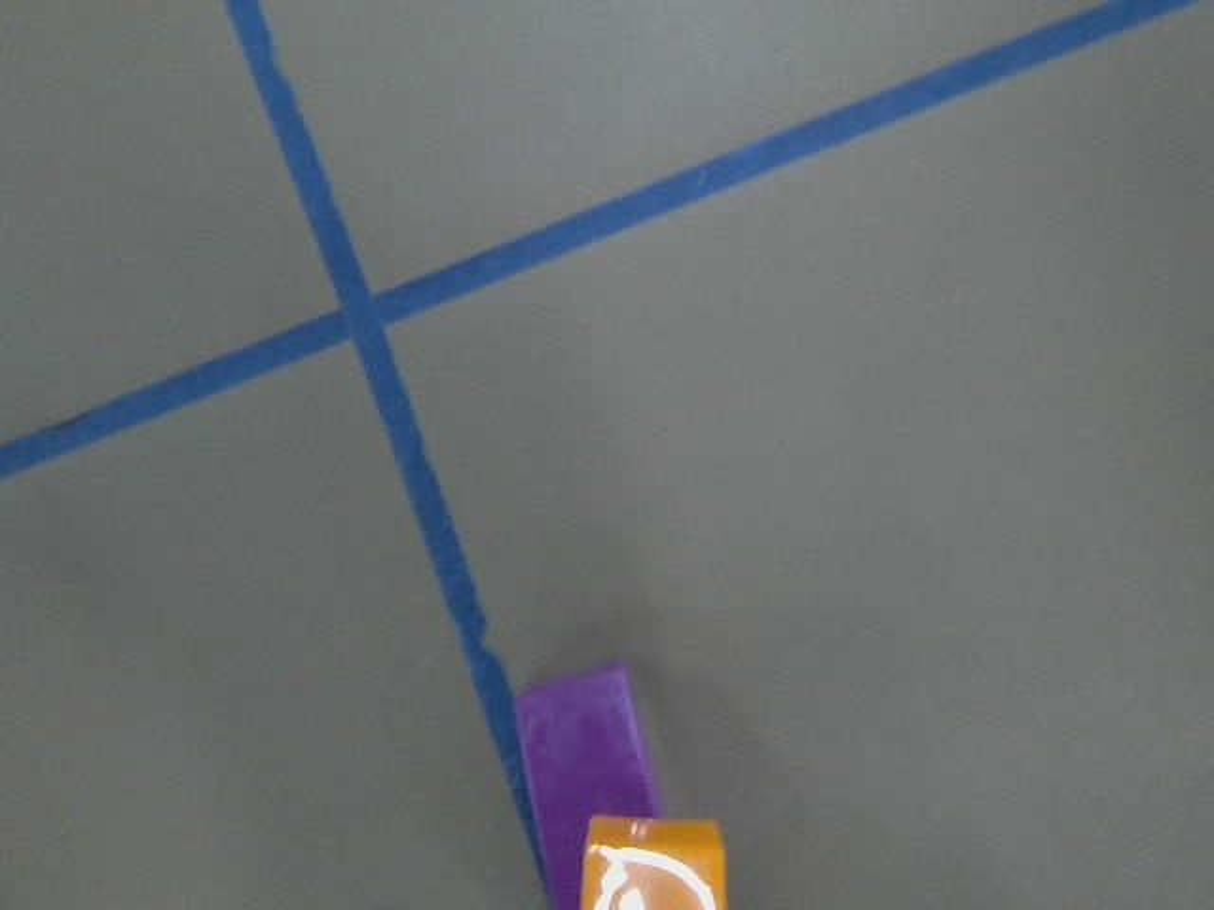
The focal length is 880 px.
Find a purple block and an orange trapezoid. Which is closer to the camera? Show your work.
Purple block: at (590, 749), depth: about 22.8 cm
Orange trapezoid: at (653, 865), depth: about 19.6 cm
Compare the depths: 19.6 < 22.8
Answer: orange trapezoid
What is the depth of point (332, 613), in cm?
25.8
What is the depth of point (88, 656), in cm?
26.1
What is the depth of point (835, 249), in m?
0.26
